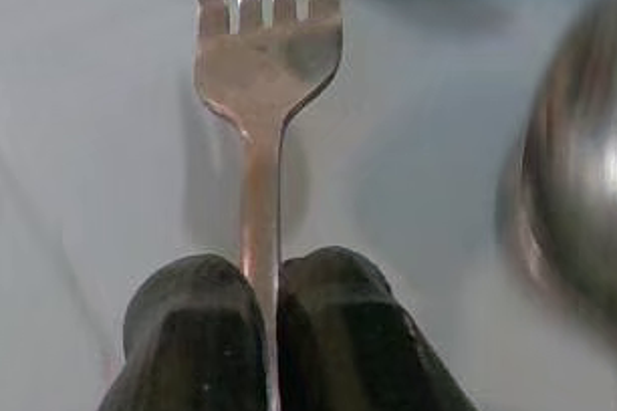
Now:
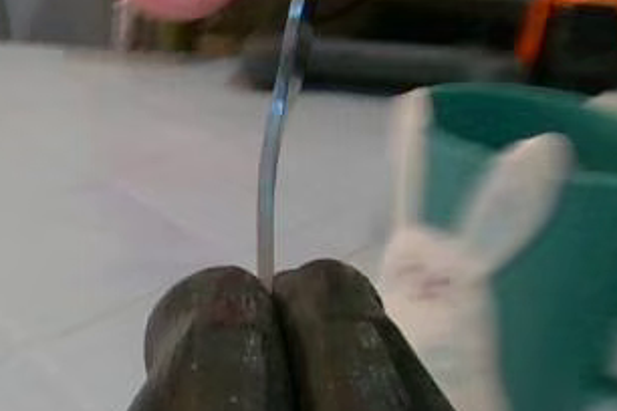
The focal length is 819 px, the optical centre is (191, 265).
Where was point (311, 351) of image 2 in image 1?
on the gripper
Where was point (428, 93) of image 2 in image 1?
out of view
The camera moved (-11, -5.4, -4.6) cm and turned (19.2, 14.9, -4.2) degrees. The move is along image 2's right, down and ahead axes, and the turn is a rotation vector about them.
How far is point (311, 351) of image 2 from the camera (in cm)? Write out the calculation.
Same point in image 1: it moves with the camera, so can't triangulate
Depth ≈ 7.5 cm
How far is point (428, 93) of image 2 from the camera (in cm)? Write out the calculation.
Same point in image 1: out of view, so can't triangulate
Depth ≈ 25.7 cm
